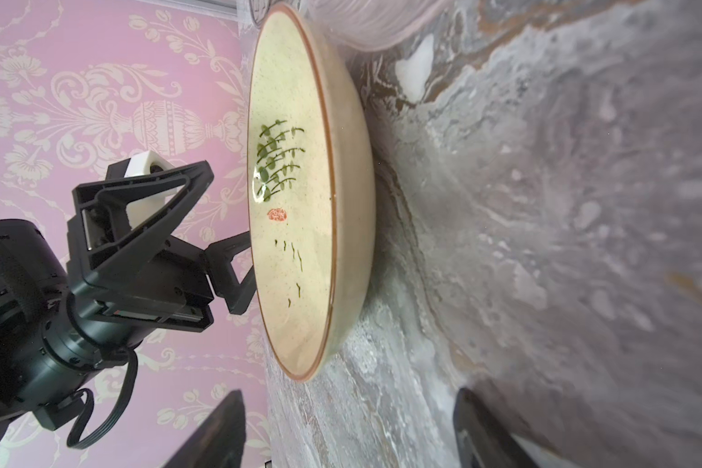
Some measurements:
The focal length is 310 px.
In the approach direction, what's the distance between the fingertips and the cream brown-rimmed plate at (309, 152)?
Along the gripper's pointing direction, the cream brown-rimmed plate at (309, 152) lies ahead of the fingertips by 126 mm.
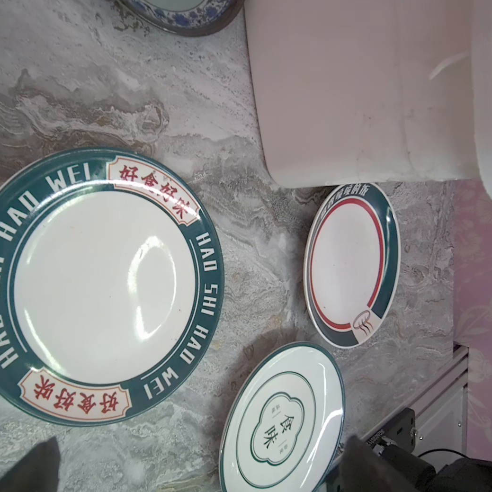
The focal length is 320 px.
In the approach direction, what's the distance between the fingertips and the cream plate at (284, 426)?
Along the gripper's pointing direction, the cream plate at (284, 426) lies ahead of the fingertips by 179 mm.
